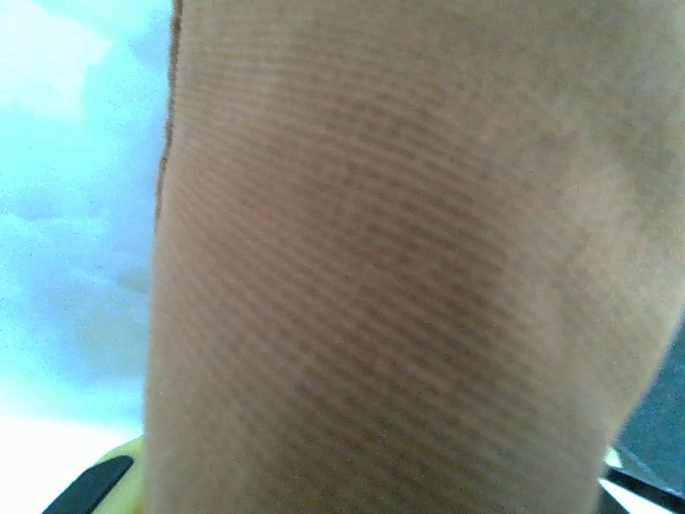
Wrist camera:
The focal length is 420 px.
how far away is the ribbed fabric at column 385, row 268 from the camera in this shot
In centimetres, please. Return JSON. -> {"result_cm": 5.2}
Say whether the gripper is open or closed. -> The gripper looks open, with its fingertips far apart at the bottom corners.
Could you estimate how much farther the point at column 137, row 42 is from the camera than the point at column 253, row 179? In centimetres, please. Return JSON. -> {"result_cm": 3.9}
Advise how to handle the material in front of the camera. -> Pinch a fold gently and lift slowly.
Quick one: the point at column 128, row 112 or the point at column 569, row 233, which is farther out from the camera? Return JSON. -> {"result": "point at column 128, row 112"}
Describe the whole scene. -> A brown, ribbed piece of fabric fills most of the view, very close to the camera and slightly blurred. A bright, pale blue and white area is on the left, and a darker area is on the right. Parts of the gripper show at the bottom corners, with yellow-green and black visible at the left.
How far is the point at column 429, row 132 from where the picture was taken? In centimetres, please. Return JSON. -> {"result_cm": 5.1}
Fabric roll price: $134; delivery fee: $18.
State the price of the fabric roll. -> The fabric roll costs $134.
